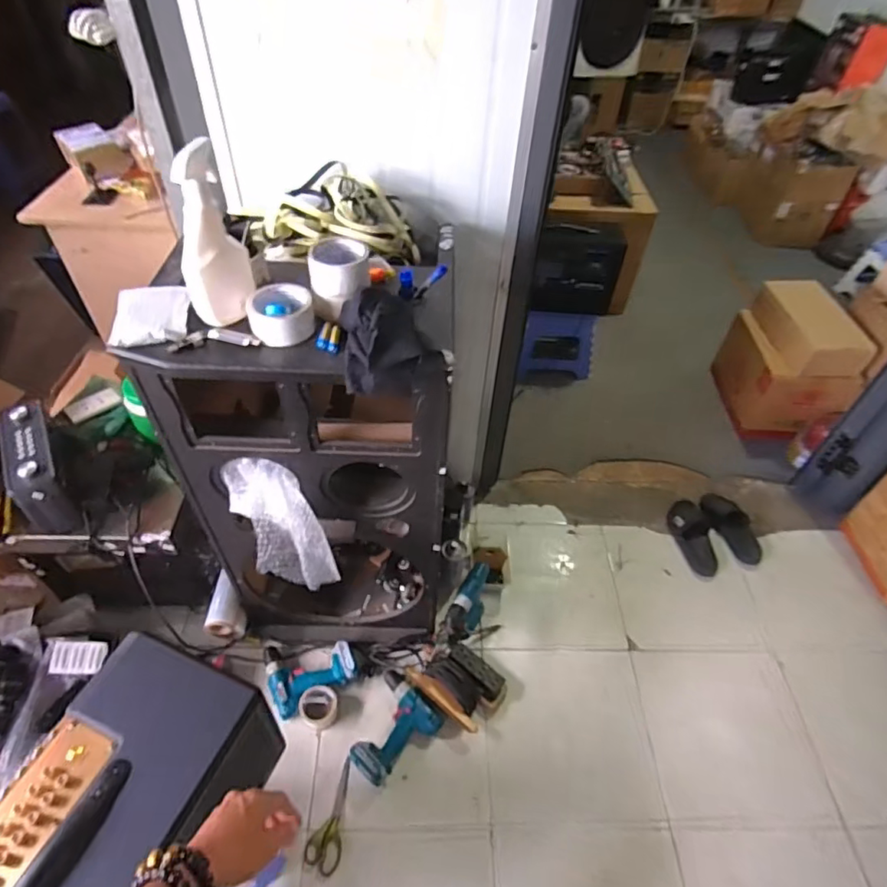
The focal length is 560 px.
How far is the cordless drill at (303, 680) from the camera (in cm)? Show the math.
Edge pixels: (267, 690), (358, 670)
Real size across the view: about 23.3 cm
Apparent size = sqrt((358 - 267)^2 + (690 - 670)^2) = 93 px
Depth = focal length * real size / apparent size = 560 * 23.3 / 93 = 140.3 cm
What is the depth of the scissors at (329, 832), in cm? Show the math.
Edge pixels: (347, 756), (332, 875)
Real size across the view: about 26.3 cm
Apparent size = sqrt((347 - 332)^2 + (875 - 756)^2) = 120 px
Depth = focal length * real size / apparent size = 560 * 26.3 / 120 = 122.7 cm
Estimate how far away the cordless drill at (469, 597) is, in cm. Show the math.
Edge pixels: (487, 564), (449, 642)
Real size across the view: about 22.6 cm
Apparent size = sqrt((487 - 449)^2 + (642 - 564)^2) = 87 px
Depth = focal length * real size / apparent size = 560 * 22.6 / 87 = 145.5 cm
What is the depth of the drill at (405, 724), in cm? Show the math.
Edge pixels: (352, 764), (422, 694)
Real size across the view: about 22.9 cm
Apparent size = sqrt((422 - 352)^2 + (764 - 694)^2) = 99 px
Depth = focal length * real size / apparent size = 560 * 22.9 / 99 = 129.5 cm
